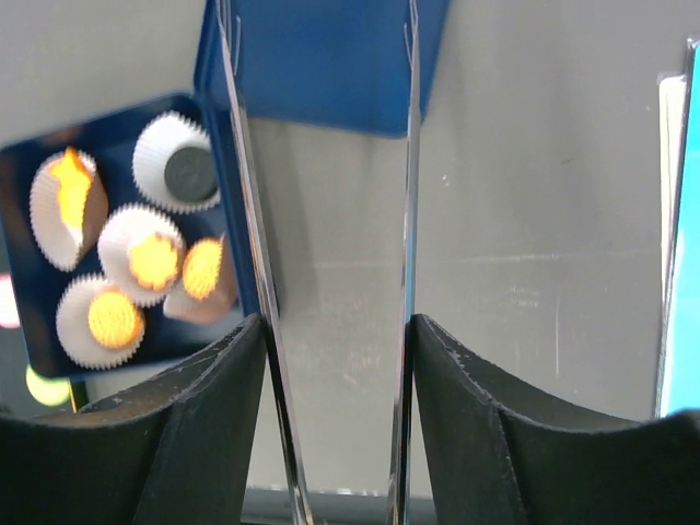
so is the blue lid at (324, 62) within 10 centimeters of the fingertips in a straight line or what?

nope

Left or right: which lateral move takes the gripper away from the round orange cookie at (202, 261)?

right

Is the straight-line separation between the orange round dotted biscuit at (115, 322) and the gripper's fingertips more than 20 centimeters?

yep

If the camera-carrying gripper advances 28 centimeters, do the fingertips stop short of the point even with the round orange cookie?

nope

